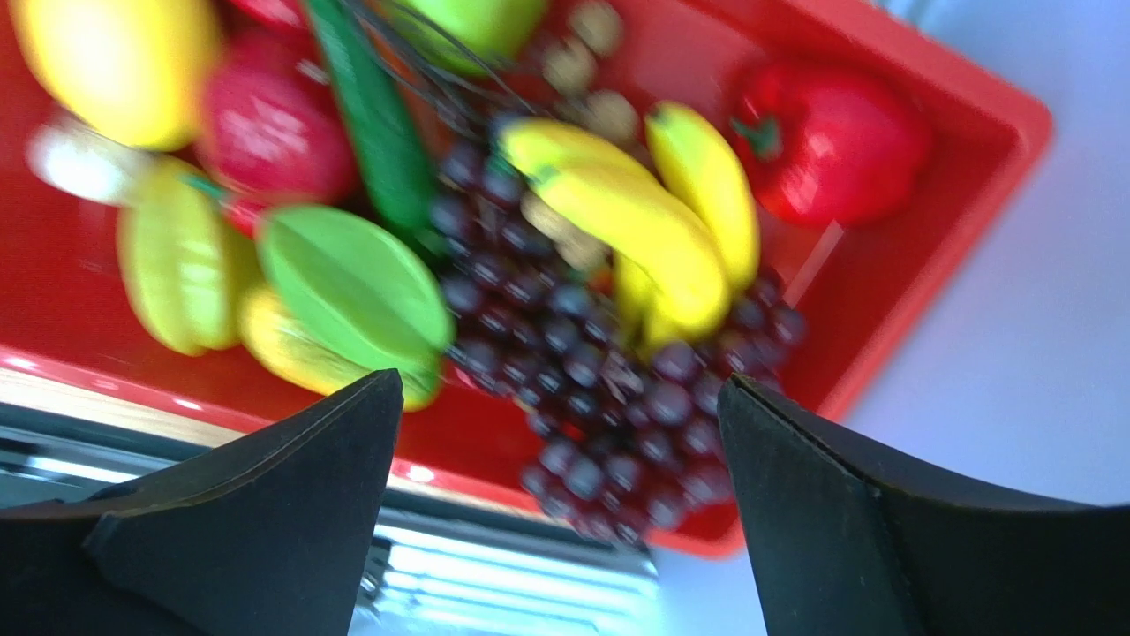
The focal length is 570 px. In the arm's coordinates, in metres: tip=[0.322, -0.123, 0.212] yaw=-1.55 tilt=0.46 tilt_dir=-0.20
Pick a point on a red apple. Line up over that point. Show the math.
Red apple: pixel (272, 147)
Spot straight below the gripper: (530, 238)
Offset right in the image ≈ -0.107 m
Offset up in the image ≈ 0.044 m
Image right, in the arm's axes = (cos(yaw), sin(yaw)) = (cos(-1.55), sin(-1.55)) = (0.021, -1.000)
Image up, in the arm's axes = (-sin(yaw), cos(yaw)) = (1.000, 0.021)
Move = offset right × image right + offset up × image up = -0.107 × (0.021, -1.000) + 0.044 × (1.000, 0.021) = (0.042, 0.108) m
Goal = tip + move = (0.322, -0.123) + (0.042, 0.108) = (0.364, -0.015) m
Distance to move = √(0.042² + 0.108²) = 0.116 m
Lined up to begin with (within 0.02 m)? 0.116 ≥ 0.02, so no
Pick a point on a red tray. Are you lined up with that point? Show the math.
Red tray: pixel (865, 275)
Spot straight below the gripper: (530, 238)
Offset right in the image ≈ 0.183 m
Offset up in the image ≈ -0.035 m
Image right, in the arm's axes = (cos(yaw), sin(yaw)) = (cos(-1.55), sin(-1.55)) = (0.021, -1.000)
Image up, in the arm's axes = (-sin(yaw), cos(yaw)) = (1.000, 0.021)
Move = offset right × image right + offset up × image up = 0.183 × (0.021, -1.000) + (-0.035) × (1.000, 0.021) = (-0.031, -0.184) m
Goal = tip + move = (0.322, -0.123) + (-0.031, -0.184) = (0.291, -0.307) m
Distance to move = √((-0.031)² + (-0.184)²) = 0.187 m
Lined up (within 0.02 m)? 0.187 ≥ 0.02, so no
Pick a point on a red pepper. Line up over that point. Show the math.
Red pepper: pixel (833, 138)
Spot straight below the gripper: (530, 238)
Offset right in the image ≈ 0.137 m
Offset up in the image ≈ 0.042 m
Image right, in the arm's axes = (cos(yaw), sin(yaw)) = (cos(-1.55), sin(-1.55)) = (0.021, -1.000)
Image up, in the arm's axes = (-sin(yaw), cos(yaw)) = (1.000, 0.021)
Move = offset right × image right + offset up × image up = 0.137 × (0.021, -1.000) + 0.042 × (1.000, 0.021) = (0.045, -0.136) m
Goal = tip + move = (0.322, -0.123) + (0.045, -0.136) = (0.367, -0.259) m
Distance to move = √(0.045² + (-0.136)²) = 0.143 m
Lined up to begin with (within 0.02 m)? 0.143 ≥ 0.02, so no
